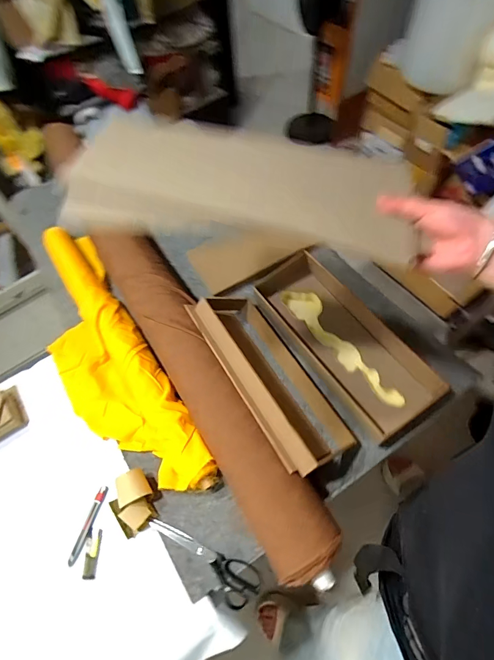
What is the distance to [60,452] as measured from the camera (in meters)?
0.772

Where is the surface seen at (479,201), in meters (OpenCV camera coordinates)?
(0.849, -0.470, 1.300)

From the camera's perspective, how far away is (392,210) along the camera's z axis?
0.436 meters

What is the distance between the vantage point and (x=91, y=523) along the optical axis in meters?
0.693

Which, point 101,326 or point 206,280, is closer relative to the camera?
point 101,326

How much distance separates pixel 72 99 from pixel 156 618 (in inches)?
82.01

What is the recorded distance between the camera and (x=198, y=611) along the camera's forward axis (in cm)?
62.1

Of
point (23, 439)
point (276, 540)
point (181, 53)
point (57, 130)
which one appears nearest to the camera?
point (276, 540)

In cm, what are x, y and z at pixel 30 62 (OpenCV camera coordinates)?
(-95.1, -117.7, 156.5)

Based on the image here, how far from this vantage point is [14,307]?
6.245ft

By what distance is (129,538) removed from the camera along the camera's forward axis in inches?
26.49

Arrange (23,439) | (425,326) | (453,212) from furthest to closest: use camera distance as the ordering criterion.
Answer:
1. (425,326)
2. (23,439)
3. (453,212)

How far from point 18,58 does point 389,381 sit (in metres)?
2.008

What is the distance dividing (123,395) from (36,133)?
5.331 feet

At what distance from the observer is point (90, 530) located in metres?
0.687

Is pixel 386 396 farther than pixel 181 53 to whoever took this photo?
No

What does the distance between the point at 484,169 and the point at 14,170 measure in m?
1.948

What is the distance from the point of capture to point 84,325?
0.906m

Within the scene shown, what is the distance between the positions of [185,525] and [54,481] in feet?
0.982

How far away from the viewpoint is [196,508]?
2.276 ft

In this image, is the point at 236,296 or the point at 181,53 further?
the point at 181,53

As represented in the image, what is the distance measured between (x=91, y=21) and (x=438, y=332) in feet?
6.901

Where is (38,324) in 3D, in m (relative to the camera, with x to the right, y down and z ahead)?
(-1.169, -0.029, 1.999)
